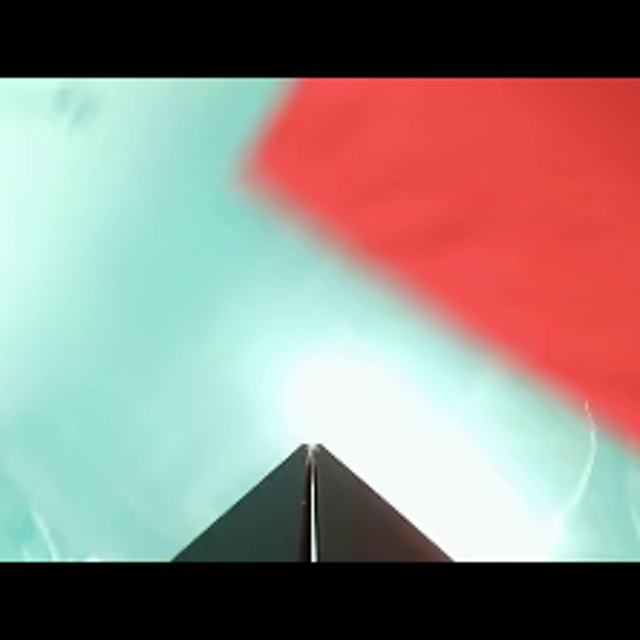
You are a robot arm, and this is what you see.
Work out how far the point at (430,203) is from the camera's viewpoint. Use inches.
Approximately 14.3 in.
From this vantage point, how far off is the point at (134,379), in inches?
Somewhere near 17.2 in.
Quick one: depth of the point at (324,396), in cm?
Approximately 39.9 cm.
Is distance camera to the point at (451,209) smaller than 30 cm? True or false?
false
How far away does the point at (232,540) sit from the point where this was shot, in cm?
Somewhere near 13.2 cm.
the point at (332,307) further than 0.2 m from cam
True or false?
true
